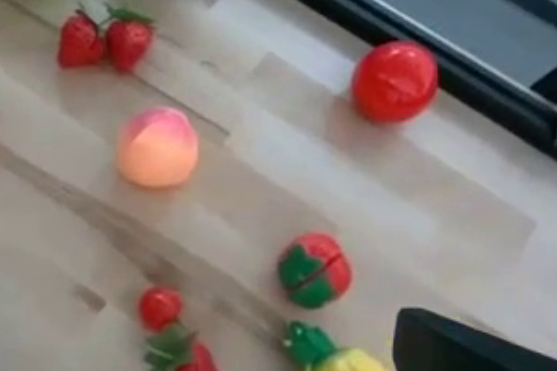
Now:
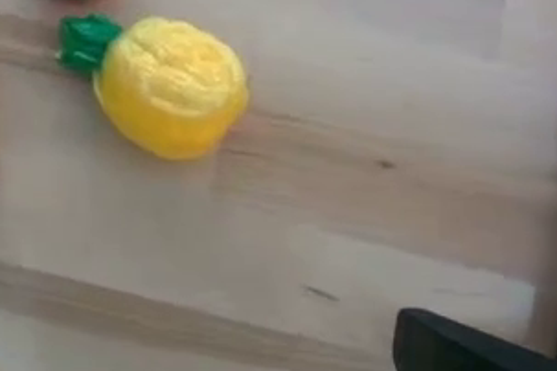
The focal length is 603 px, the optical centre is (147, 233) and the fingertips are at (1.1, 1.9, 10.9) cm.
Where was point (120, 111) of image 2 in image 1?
out of view
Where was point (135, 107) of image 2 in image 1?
out of view
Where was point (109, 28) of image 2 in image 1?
[327, 342]
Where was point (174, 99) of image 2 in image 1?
out of view
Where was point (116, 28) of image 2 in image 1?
[332, 344]
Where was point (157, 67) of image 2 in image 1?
out of view
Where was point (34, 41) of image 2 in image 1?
[264, 319]
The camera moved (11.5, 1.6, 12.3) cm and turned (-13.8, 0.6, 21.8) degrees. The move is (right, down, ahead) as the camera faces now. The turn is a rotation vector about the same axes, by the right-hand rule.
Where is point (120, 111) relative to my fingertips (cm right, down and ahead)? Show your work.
Same point in image 1: out of view, so can't triangulate
Depth ~ 21.9 cm
Right of the camera = (x - centre x) * depth / focal length = (120 - 147) * 21.9 / 603 = -1.0 cm
Down from the camera = (y - centre y) * depth / focal length = (111 - 233) * 21.9 / 603 = -4.4 cm
Offset = (right, down, depth) - fingertips = (-1.0, -4.4, 21.9) - (1.1, 1.9, 10.9) = (-2.1, -6.3, 11.0) cm
Between the fingers? no
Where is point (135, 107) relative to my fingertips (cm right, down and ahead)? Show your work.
Same point in image 1: out of view, so can't triangulate
Depth ~ 21.4 cm
Right of the camera = (x - centre x) * depth / focal length = (135 - 147) * 21.4 / 603 = -0.4 cm
Down from the camera = (y - centre y) * depth / focal length = (107 - 233) * 21.4 / 603 = -4.5 cm
Offset = (right, down, depth) - fingertips = (-0.4, -4.5, 21.4) - (1.1, 1.9, 10.9) = (-1.5, -6.4, 10.5) cm
Between the fingers? no
